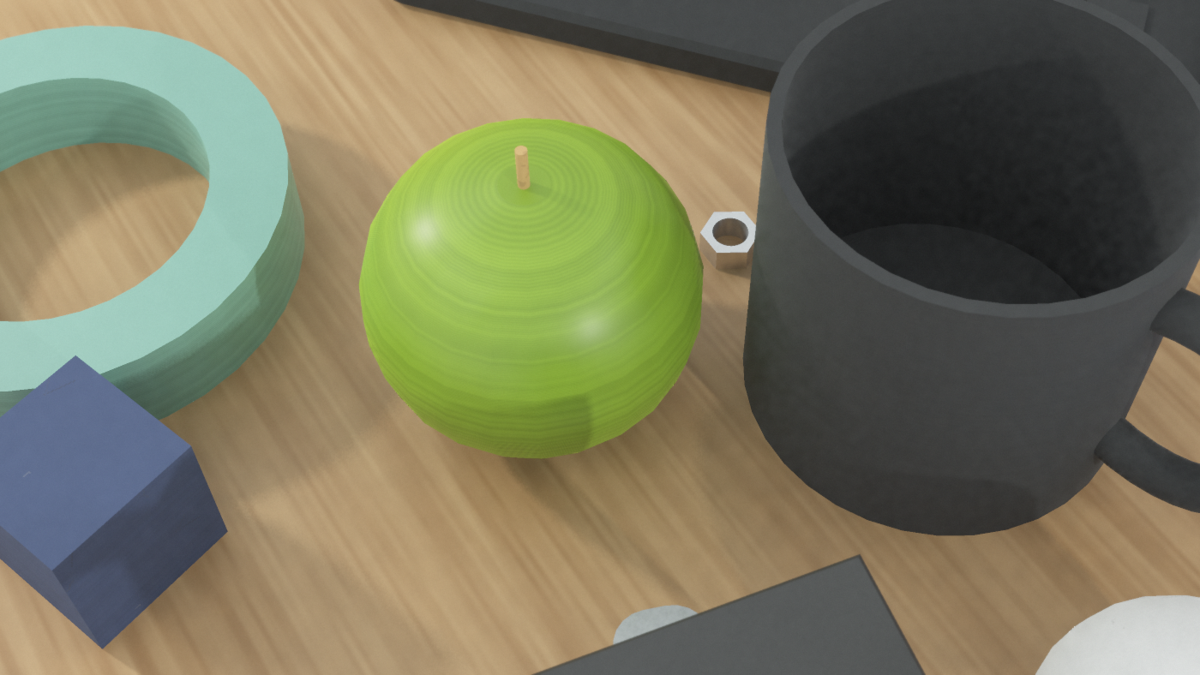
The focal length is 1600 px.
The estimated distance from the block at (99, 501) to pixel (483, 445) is 0.078 metres.
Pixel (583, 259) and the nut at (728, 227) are 0.091 metres apart.
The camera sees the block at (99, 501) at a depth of 0.316 metres.
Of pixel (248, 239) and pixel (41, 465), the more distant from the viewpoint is pixel (248, 239).
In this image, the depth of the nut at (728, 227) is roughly 0.397 metres.
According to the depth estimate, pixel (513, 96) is 0.428 metres from the camera.
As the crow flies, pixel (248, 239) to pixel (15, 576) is 0.090 metres.
